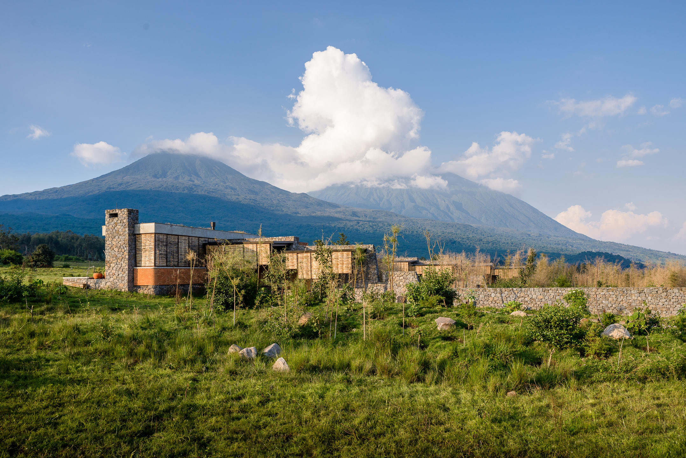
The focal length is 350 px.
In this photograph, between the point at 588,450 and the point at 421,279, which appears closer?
the point at 588,450

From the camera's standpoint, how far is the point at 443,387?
242 inches

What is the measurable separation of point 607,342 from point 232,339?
29.0 ft

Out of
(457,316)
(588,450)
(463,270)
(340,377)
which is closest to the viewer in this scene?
(588,450)

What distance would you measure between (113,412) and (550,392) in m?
6.84

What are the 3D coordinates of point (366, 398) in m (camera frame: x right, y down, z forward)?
(0.38, 2.72, 5.55)

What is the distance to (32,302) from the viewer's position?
12.2 metres

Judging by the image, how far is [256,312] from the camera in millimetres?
11695

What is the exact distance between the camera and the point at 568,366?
6.82 metres

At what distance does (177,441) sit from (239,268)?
416 inches

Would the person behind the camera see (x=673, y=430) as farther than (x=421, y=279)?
No

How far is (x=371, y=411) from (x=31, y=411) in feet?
15.7

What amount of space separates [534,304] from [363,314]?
1176cm

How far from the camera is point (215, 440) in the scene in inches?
172

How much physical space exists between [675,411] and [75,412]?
8.63 m

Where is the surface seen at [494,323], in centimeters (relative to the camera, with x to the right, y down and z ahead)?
(422, 264, 968)

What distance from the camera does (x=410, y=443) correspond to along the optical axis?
14.3 feet

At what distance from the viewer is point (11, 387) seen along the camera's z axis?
5.51 m

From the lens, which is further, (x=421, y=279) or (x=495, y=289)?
(x=495, y=289)

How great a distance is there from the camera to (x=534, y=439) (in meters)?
4.46

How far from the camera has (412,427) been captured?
470 cm

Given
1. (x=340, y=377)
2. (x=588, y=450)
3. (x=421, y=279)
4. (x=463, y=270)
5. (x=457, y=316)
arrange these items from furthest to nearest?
(x=463, y=270), (x=421, y=279), (x=457, y=316), (x=340, y=377), (x=588, y=450)

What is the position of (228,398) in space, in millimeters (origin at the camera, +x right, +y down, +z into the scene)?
(-1814, 2675, 5469)
